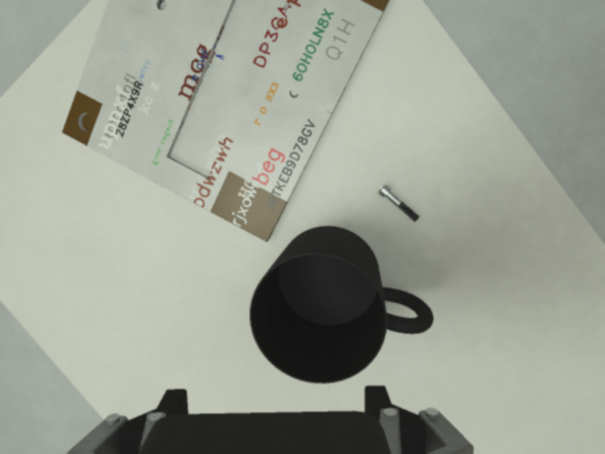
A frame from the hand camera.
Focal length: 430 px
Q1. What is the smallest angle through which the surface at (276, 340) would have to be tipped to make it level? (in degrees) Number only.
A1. 90

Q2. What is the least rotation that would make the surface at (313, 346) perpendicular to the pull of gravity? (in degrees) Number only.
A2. 90

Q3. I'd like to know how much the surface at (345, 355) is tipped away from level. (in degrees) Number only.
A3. 90

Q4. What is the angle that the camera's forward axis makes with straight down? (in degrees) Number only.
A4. 13

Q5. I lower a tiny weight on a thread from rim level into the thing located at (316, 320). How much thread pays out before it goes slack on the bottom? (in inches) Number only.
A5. 3

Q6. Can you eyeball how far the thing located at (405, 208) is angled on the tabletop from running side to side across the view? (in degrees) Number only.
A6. 40

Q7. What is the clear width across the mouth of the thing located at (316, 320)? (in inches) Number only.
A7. 3

